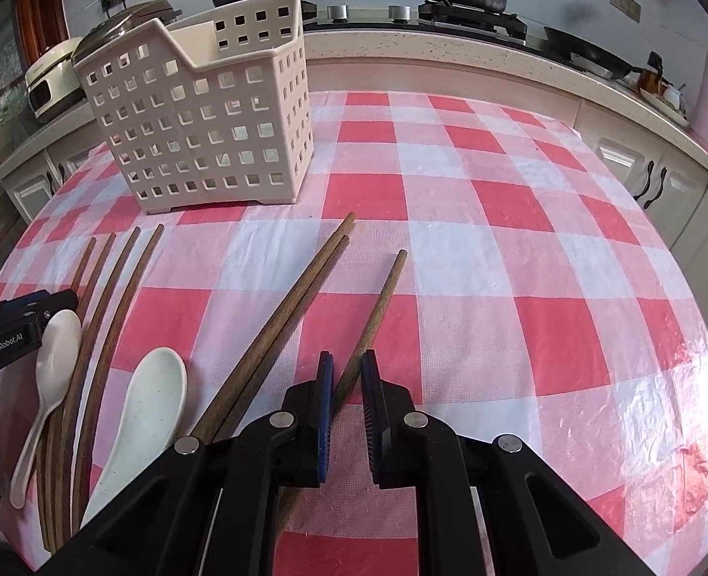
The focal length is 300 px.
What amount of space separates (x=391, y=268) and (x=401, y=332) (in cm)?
4.0

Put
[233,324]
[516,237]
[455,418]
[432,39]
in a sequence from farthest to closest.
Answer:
[432,39] → [516,237] → [233,324] → [455,418]

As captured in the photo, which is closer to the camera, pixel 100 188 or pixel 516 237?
pixel 516 237

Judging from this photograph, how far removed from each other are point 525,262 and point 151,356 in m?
0.215

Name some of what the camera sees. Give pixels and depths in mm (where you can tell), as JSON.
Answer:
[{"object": "lone chopstick", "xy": [382, 298], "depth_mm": 154}, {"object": "cream spoon", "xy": [53, 356]}]

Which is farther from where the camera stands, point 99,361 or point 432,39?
point 432,39

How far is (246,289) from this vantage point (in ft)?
0.529

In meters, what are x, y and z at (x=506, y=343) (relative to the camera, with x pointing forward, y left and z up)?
(0.137, -0.077, -0.028)

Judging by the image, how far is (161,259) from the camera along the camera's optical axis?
0.179m

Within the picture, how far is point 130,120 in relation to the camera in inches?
5.53

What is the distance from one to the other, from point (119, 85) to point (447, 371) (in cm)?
25.6

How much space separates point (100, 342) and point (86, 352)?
0.014m

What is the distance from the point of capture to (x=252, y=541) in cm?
3.9

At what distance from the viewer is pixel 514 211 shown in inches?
7.88

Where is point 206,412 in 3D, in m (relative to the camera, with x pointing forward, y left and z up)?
(0.116, 0.065, -0.056)

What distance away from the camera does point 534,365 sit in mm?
129

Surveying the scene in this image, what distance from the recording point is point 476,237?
18.2 cm

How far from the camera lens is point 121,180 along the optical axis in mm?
265
